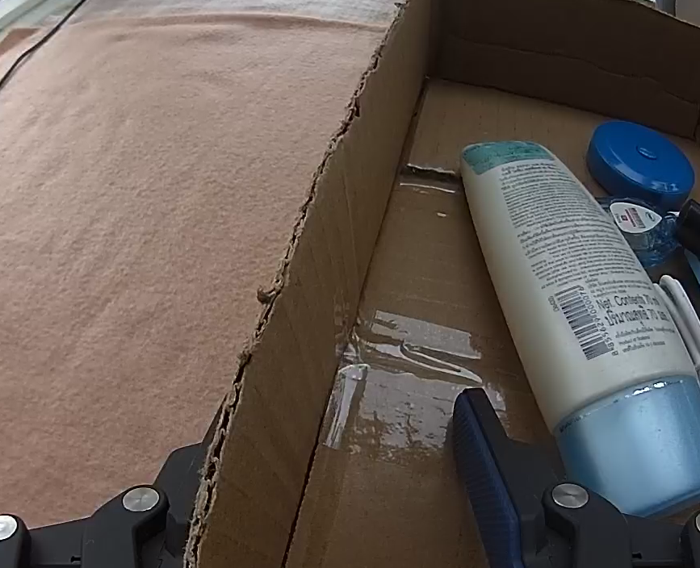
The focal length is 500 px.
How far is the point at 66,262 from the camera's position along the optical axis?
170 mm

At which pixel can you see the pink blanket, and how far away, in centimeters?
(44, 239), 17.8 centimeters

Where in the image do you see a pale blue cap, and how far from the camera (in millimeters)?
(644, 448), 91 millimeters

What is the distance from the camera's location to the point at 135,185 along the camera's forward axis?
196 millimetres

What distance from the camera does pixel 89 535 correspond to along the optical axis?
0.07 metres

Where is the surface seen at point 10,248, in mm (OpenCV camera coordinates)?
(-145, -15, 176)

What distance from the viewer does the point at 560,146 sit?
0.20 m

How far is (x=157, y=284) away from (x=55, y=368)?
47 millimetres

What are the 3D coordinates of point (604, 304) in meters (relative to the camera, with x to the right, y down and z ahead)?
(0.064, 0.005, 0.113)

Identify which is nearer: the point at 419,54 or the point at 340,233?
the point at 340,233

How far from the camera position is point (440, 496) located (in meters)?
0.12

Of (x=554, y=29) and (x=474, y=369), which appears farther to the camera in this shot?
(x=554, y=29)

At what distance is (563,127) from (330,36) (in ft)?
0.50

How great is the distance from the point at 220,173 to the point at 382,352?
0.352 feet

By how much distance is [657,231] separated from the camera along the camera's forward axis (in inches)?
5.89

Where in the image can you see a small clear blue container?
(635, 224)

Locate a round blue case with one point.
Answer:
(642, 157)

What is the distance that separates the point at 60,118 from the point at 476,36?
0.743 ft

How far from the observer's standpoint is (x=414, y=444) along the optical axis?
0.410 ft

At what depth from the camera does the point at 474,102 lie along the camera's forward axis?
0.22m
